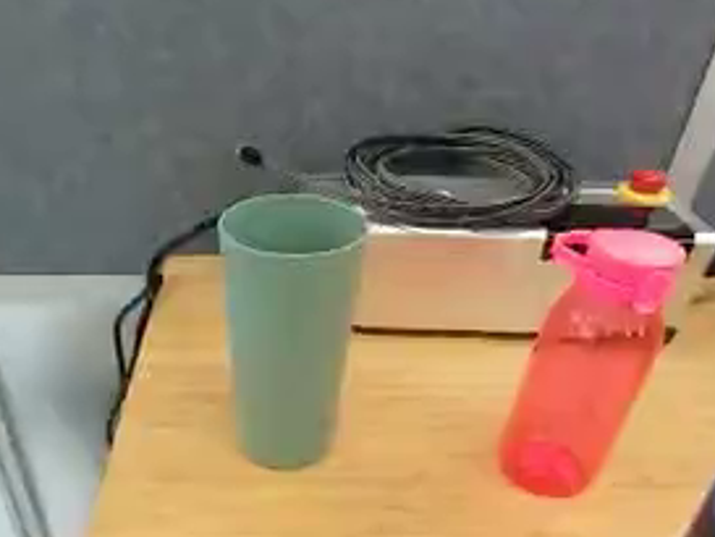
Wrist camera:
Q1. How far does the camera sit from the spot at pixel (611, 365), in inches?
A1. 14.9 inches

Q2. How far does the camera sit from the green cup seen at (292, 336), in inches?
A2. 14.3 inches

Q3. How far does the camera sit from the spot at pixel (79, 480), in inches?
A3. 35.2 inches

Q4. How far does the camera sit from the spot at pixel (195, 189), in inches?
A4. 28.3 inches

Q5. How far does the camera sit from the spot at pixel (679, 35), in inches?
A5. 28.5 inches

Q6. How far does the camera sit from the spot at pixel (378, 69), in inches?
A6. 27.4 inches

